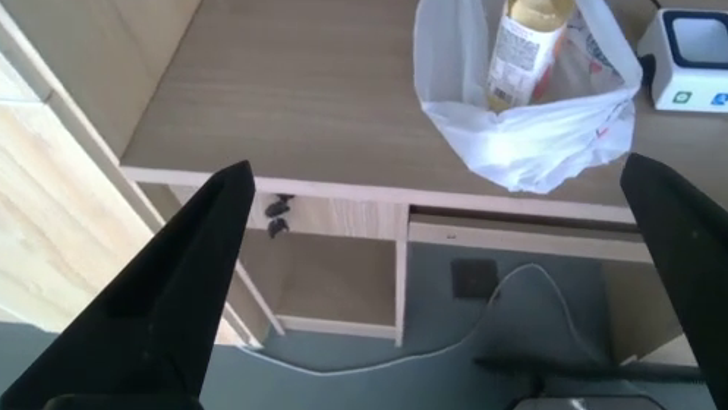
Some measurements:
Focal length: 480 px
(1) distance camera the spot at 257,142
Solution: Approx. 534 millimetres
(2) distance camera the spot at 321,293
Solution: Approx. 1038 millimetres
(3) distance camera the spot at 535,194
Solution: Approx. 485 millimetres
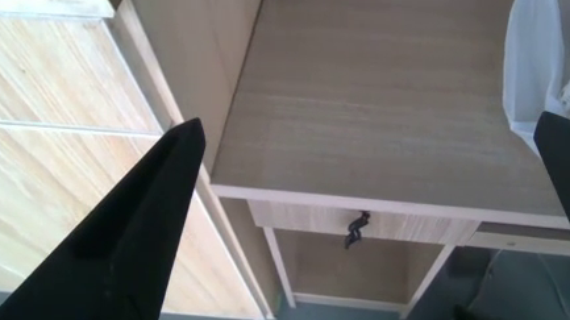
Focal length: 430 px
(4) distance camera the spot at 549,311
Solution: Approx. 1000 millimetres
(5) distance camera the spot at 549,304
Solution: Approx. 1007 millimetres
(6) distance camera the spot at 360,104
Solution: Approx. 521 millimetres
